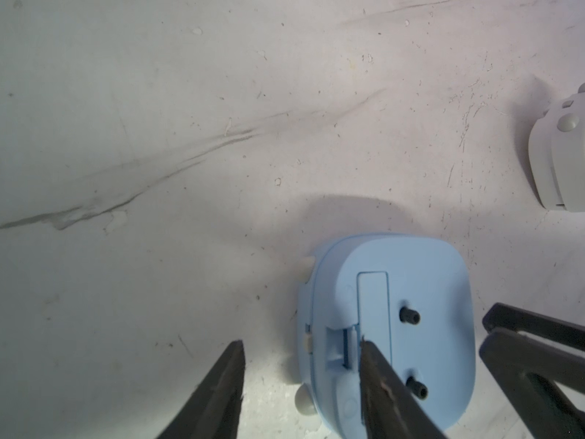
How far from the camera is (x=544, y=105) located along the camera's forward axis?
251 millimetres

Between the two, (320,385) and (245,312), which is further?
(245,312)

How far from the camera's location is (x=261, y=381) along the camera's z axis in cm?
12.7

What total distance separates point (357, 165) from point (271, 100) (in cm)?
6.4

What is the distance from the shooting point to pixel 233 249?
12.7 cm

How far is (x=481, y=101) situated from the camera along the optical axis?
21.1cm

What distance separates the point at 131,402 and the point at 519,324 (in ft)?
0.630

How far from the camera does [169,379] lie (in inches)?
4.47

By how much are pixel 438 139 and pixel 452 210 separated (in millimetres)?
53

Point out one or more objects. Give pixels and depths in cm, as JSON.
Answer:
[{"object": "white square clock", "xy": [575, 151], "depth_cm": 18.7}]

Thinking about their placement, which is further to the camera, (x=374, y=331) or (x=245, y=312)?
(x=245, y=312)

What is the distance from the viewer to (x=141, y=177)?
116mm

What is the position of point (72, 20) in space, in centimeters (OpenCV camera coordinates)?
(-9.6, -8.2, 11.2)

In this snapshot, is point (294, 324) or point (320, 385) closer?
point (320, 385)

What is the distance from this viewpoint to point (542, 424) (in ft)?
0.306

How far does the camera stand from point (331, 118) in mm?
153

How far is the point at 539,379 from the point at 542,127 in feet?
0.696

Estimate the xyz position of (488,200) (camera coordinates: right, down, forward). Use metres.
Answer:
(0.168, -0.016, 0.203)
